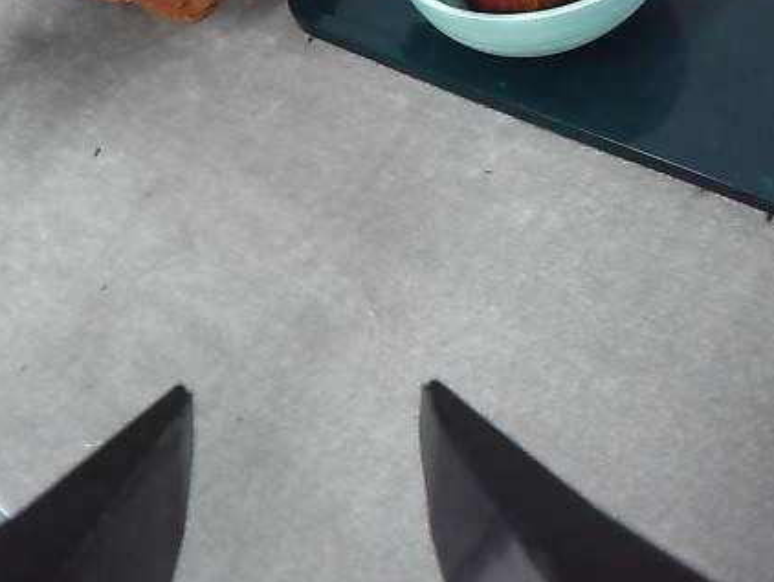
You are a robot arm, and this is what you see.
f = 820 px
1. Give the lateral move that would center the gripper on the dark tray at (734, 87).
16.8 cm right
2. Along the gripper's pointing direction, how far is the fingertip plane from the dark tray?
roughly 21.5 cm
